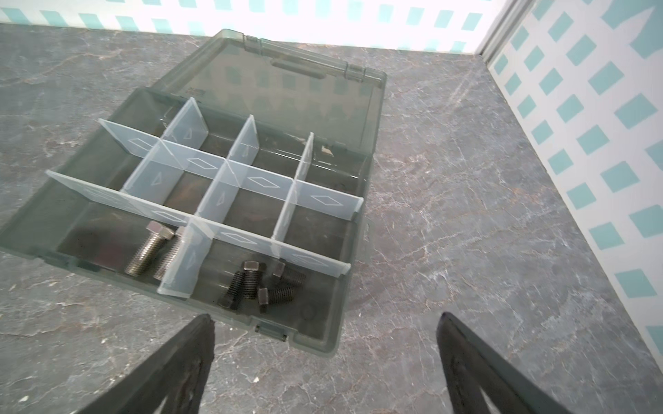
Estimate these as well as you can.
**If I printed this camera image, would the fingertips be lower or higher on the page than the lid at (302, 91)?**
Lower

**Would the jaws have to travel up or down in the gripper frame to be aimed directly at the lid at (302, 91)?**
Up

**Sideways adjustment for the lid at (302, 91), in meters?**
Left: 0.033 meters

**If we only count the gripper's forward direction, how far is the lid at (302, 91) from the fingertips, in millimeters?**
347 millimeters

